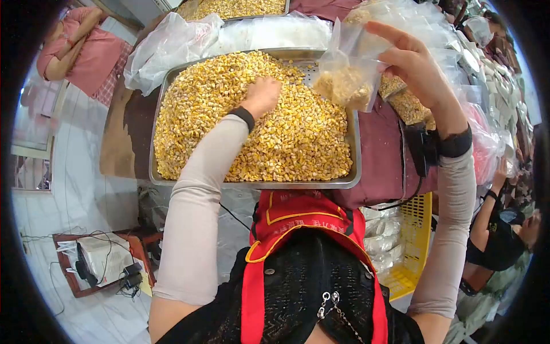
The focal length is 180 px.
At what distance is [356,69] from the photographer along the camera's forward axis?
26.2cm

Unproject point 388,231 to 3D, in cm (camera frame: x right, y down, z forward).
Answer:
(67.4, 38.6, 87.6)

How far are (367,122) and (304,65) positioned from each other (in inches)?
9.66

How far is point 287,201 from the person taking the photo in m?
0.476

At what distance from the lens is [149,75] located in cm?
40.9

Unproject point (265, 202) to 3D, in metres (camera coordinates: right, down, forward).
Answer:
(-0.039, 0.099, 0.507)

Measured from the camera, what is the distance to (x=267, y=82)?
0.380m

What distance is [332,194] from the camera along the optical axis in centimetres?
44.5

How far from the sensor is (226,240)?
3.610 ft

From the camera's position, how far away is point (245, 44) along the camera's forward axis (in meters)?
0.443

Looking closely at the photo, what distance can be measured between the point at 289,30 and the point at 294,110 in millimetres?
300

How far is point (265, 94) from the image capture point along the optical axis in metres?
0.348

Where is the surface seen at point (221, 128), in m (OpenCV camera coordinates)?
(-0.091, -0.064, 0.259)

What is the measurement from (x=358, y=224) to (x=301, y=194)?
0.179m

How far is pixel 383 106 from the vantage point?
429 mm
